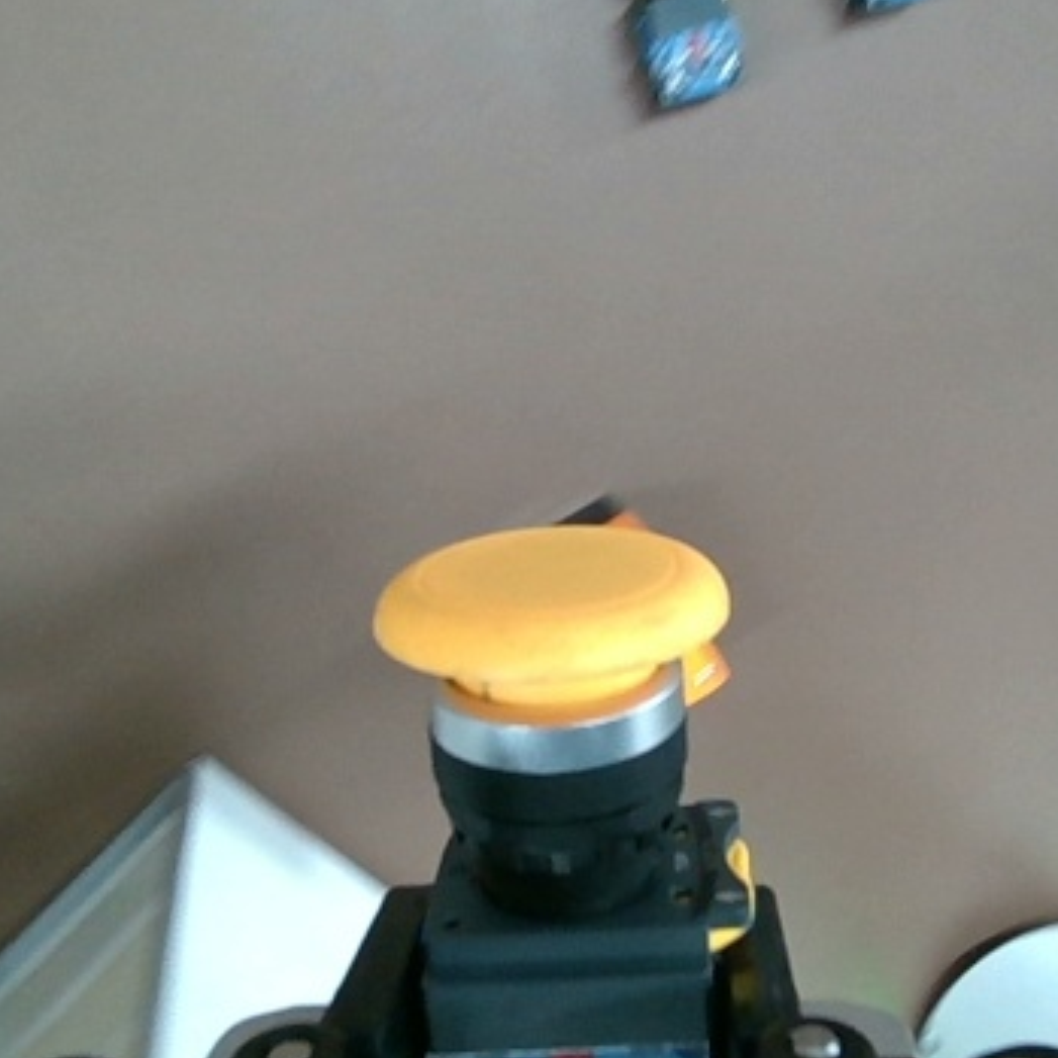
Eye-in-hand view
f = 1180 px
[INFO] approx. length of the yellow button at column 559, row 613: 39mm
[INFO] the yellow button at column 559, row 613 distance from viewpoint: 127mm
